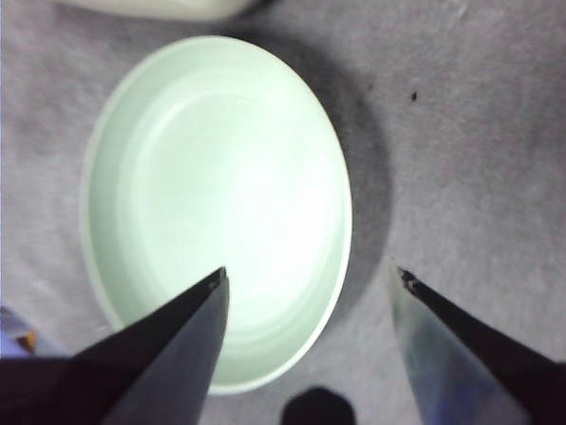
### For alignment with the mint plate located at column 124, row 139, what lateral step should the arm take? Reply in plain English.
Something like 12.1 cm left.

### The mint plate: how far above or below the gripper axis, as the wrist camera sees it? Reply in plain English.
Go 0.5 cm up.

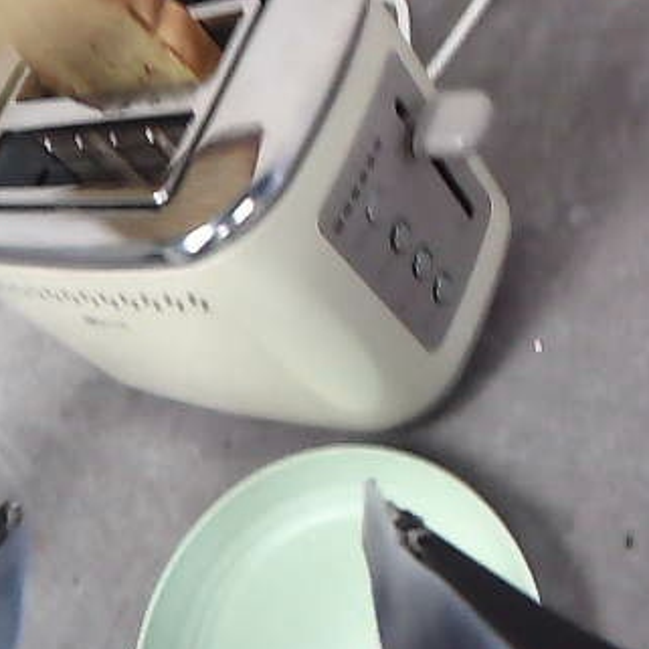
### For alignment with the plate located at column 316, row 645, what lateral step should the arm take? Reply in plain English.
Something like 5.2 cm right.

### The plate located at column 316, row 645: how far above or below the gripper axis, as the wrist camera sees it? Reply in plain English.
Go 20.0 cm down.

